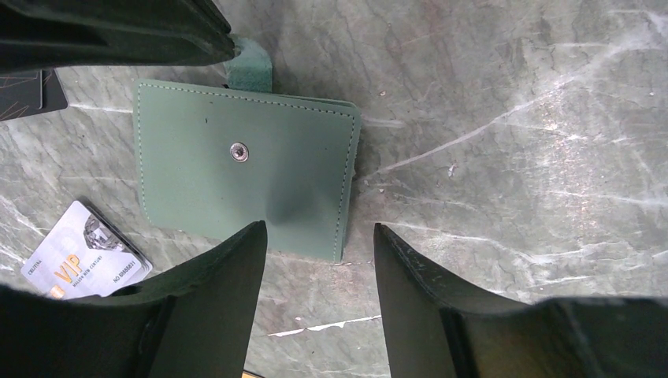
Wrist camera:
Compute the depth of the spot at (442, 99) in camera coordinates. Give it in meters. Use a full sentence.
The spot at (442, 99) is at a depth of 0.144 meters.
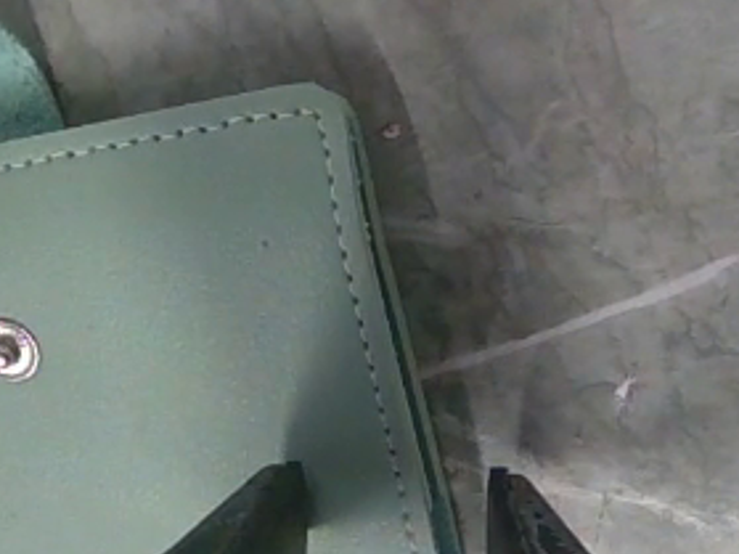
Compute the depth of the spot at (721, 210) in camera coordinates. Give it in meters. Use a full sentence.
The spot at (721, 210) is at a depth of 0.139 meters.
